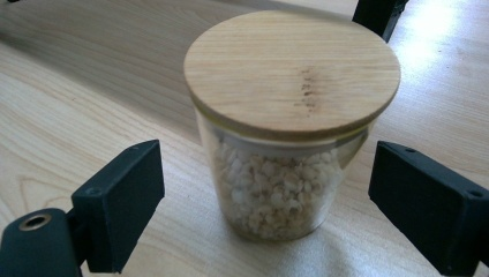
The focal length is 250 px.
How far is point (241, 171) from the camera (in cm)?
8.4
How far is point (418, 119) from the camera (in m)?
0.171
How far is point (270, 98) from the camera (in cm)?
6.7
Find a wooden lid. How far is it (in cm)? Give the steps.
Pixel: (292, 73)
Opposite edges: (185, 75), (399, 75)
Apparent size = 399 - 185 = 214 px
Real size ≈ 6.3 cm
Distance = focal length × real size / apparent size = 250 × 6.3 / 214 = 7.4 cm
